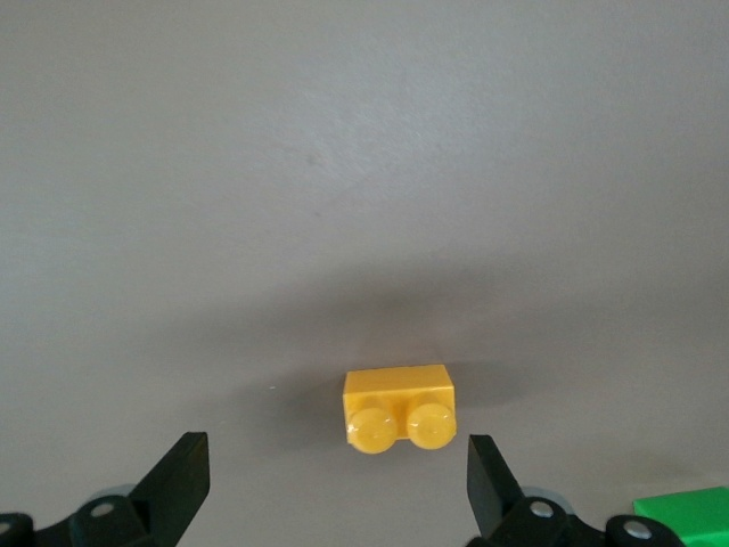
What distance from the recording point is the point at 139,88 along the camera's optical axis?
258mm

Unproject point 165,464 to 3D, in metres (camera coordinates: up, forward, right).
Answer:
(-0.054, 0.127, -0.058)

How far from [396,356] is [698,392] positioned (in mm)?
201

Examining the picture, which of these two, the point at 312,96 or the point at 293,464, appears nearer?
the point at 312,96

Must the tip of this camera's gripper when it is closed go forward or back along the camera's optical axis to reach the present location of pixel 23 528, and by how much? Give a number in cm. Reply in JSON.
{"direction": "back", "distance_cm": 6.6}

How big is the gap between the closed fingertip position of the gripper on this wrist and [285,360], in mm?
126

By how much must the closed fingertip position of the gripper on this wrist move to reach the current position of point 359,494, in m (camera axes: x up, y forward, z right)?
(-0.083, 0.132, 0.004)

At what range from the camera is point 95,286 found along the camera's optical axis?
0.901 ft

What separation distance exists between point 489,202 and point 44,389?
30.8 centimetres

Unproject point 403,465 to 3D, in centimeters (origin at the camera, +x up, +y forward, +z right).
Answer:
(-12.5, 29.4, 2.4)

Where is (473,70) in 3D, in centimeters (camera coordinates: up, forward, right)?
(12.2, 25.8, 6.2)

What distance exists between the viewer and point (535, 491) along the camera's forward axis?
0.972 ft

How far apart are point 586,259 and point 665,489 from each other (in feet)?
0.559

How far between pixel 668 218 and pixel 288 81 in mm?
245

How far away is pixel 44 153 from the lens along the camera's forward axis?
263 millimetres

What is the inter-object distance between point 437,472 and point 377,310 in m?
0.118

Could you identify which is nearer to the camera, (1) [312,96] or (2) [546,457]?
(1) [312,96]

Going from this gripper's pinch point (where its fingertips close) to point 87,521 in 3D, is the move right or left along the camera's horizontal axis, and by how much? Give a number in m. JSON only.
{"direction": "left", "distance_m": 0.054}

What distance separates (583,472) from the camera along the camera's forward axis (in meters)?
0.295

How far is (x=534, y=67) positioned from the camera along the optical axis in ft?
0.846

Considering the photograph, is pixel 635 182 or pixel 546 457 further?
pixel 546 457

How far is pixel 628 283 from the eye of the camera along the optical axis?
27.7cm

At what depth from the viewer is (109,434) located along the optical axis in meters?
0.289

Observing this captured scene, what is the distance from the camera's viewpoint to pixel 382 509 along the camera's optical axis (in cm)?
29.8

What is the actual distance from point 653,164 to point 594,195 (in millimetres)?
40
